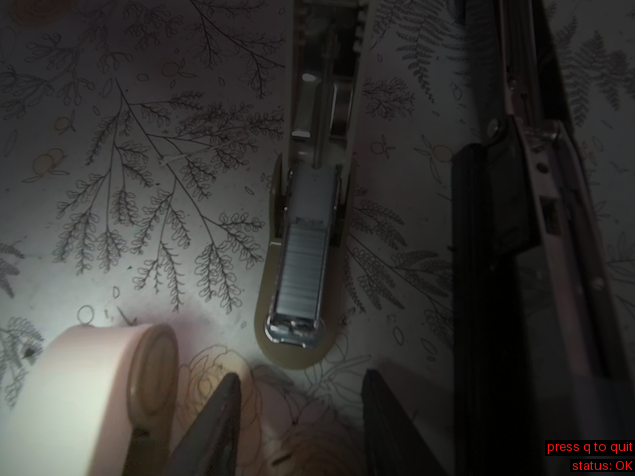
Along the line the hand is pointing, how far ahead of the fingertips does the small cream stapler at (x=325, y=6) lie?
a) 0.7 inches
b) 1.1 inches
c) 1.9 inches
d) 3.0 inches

b

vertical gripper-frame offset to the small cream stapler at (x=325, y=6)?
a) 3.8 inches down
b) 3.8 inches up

b

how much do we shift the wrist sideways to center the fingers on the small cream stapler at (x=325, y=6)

0.3 inches to the right

